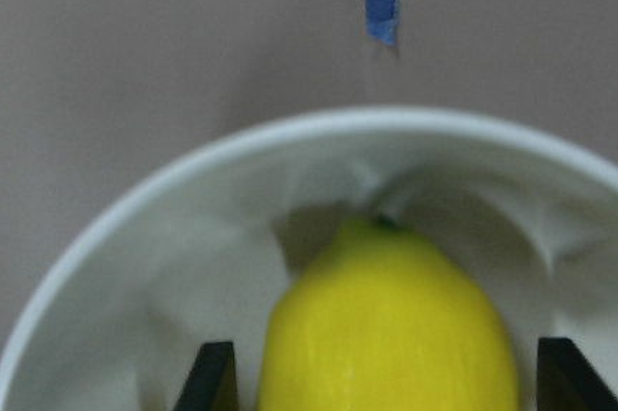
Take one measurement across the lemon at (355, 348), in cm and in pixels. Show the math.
True size ≈ 5.4 cm
Endpoints: (265, 348), (512, 348)
Size in the image = 512 - 265 = 247 px
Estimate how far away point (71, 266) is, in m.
0.122
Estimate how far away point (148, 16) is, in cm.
18.8
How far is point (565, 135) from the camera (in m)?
0.183
